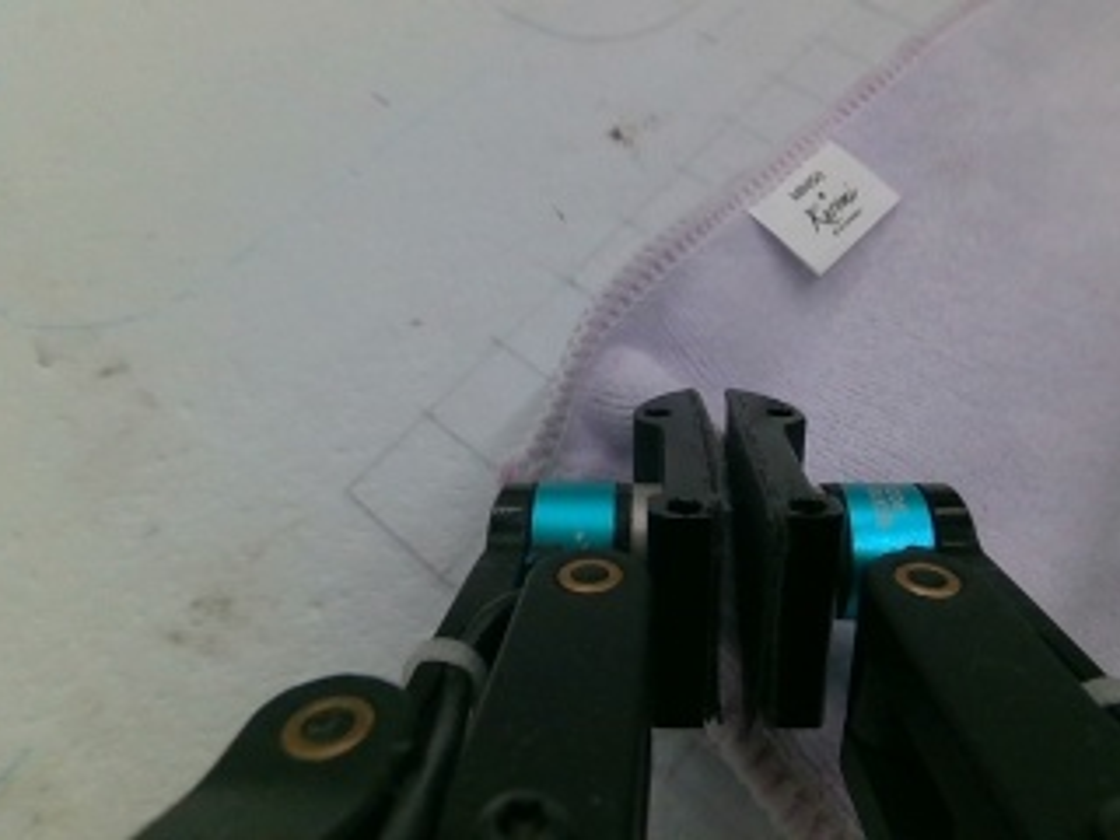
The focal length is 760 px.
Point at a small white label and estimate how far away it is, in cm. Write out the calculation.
Position in the image: (831, 201)
Opposite edges: (796, 175), (858, 237)
Size in pixels = √((858 - 796)² + (237 - 175)²) = 88 px
Real size ≈ 2.0 cm
Distance from the camera = focal length · real size / size in pixels = 760 · 2.0 / 88 = 17.3 cm
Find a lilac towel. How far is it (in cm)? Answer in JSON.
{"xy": [1083, 348], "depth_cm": 14.3}
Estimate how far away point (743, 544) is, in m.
0.090
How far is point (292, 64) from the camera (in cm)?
18.3
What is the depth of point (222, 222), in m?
0.159
